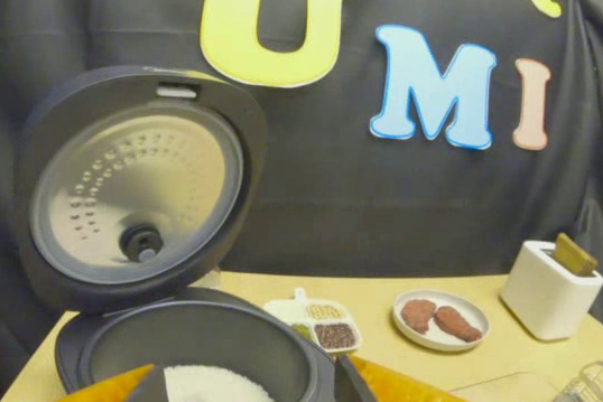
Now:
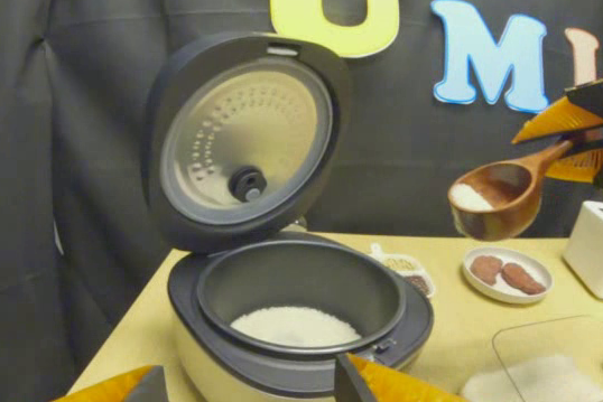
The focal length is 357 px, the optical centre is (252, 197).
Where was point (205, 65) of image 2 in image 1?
[81, 110]
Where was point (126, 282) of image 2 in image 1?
[42, 321]
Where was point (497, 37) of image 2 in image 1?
[442, 68]
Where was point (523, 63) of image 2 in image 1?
[469, 96]
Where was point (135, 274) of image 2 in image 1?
[50, 314]
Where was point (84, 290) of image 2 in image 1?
[1, 324]
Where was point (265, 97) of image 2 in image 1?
[158, 146]
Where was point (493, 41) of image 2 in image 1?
[438, 72]
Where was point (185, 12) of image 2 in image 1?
[109, 30]
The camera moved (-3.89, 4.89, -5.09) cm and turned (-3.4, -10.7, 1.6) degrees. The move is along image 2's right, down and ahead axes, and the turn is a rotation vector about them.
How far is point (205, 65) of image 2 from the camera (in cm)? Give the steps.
Same point in image 1: (81, 110)
Lens distortion: too large to triangulate
Depth by eye: about 28.1 cm
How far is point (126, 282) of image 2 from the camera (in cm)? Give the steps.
Same point in image 1: (42, 321)
Lens distortion: too large to triangulate
Depth by eye: about 90.8 cm
